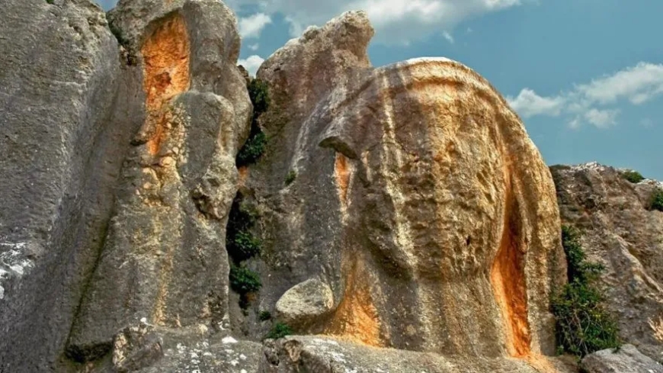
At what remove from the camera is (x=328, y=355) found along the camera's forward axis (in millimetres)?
8359

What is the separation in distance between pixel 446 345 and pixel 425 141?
12.0ft

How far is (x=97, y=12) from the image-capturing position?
11336 millimetres

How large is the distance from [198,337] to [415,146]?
5.37 meters

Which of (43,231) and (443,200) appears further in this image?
(443,200)

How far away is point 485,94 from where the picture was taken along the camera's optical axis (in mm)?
12906

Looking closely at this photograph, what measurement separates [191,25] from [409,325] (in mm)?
7141

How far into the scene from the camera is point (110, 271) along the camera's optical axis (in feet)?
30.4

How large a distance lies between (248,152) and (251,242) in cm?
228

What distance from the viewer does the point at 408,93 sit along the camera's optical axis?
479 inches

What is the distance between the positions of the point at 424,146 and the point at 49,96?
20.6ft

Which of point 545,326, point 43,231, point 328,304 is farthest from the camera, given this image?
point 545,326

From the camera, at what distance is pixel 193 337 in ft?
28.1

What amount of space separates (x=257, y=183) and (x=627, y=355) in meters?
7.36

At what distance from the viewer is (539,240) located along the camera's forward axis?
1287cm

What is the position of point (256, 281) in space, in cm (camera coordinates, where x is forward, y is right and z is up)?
(1109, -128, -162)

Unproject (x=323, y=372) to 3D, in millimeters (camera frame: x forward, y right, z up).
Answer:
(8125, -100, -2331)

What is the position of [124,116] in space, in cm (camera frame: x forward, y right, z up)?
(1131, -361, 122)

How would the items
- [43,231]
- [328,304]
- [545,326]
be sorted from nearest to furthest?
[43,231]
[328,304]
[545,326]

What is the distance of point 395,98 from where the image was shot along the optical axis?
481 inches

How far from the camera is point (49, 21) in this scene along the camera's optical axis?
33.9 ft

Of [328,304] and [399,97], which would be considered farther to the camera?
[399,97]

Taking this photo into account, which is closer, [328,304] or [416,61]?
[328,304]
